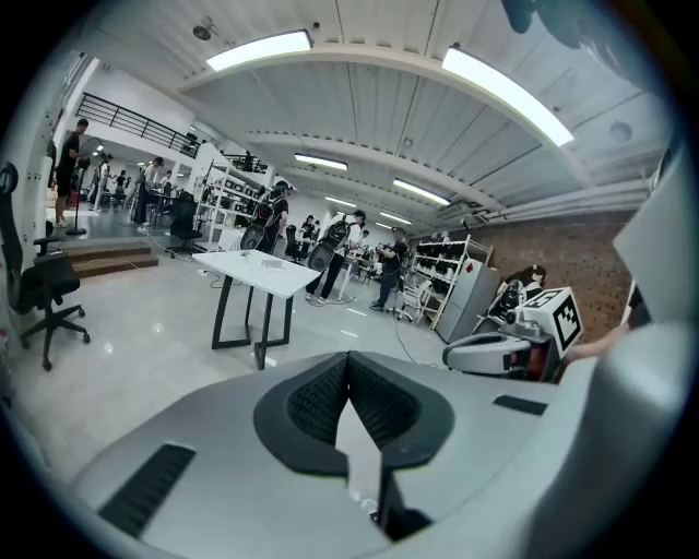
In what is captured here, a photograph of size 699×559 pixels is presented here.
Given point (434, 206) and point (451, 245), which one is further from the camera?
point (434, 206)

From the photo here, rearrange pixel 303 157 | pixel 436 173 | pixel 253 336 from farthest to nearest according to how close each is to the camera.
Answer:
pixel 303 157, pixel 436 173, pixel 253 336

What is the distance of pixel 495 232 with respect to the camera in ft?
9.160

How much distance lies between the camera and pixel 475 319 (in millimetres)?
2475

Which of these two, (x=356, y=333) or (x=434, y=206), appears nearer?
(x=356, y=333)

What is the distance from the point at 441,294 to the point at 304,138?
4.360 metres

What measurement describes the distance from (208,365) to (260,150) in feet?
15.925

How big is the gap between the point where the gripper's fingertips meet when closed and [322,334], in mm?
1879

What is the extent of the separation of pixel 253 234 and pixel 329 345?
2001 millimetres

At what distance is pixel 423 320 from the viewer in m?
3.451

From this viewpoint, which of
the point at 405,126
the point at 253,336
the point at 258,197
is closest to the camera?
the point at 253,336

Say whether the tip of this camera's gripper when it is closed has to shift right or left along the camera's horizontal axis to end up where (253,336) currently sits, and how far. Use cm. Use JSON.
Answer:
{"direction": "left", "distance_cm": 89.5}

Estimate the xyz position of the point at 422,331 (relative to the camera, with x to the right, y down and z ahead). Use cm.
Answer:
(139.0, 108.0, 285.5)

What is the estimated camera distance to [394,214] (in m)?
5.171

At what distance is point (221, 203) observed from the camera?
109.84 inches

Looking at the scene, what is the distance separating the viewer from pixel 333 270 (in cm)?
265.5

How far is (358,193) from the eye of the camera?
5.096 metres

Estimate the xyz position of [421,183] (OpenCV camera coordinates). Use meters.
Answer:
(1.679, -2.083, 3.345)

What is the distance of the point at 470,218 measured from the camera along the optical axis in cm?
329.6

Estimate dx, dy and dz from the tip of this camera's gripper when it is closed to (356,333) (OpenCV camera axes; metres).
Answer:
(0.104, 0.738, 2.000)

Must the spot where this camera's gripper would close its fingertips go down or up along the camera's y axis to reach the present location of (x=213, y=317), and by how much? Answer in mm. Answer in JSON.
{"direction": "down", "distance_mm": 388}

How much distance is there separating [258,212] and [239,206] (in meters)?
1.580

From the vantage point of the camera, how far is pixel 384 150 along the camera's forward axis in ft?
8.458

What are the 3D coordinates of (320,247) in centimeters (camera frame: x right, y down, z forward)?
(-40.1, -39.1, 235.5)

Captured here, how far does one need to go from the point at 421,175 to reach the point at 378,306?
2668mm

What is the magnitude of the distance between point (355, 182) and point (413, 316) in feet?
13.369
